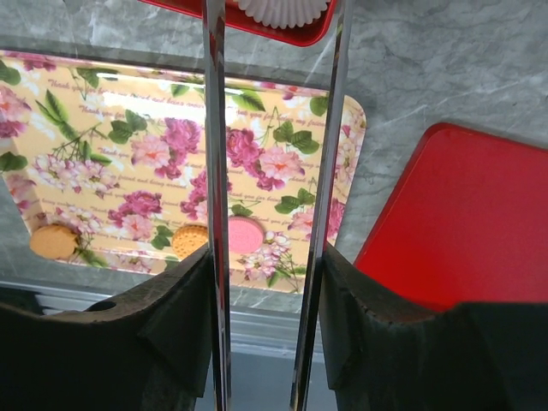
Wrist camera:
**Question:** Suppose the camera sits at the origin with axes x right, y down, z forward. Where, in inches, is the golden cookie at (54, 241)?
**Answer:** [-8.8, 1.5, 12.9]

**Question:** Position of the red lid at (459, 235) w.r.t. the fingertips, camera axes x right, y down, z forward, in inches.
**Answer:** [6.7, 0.4, 6.3]

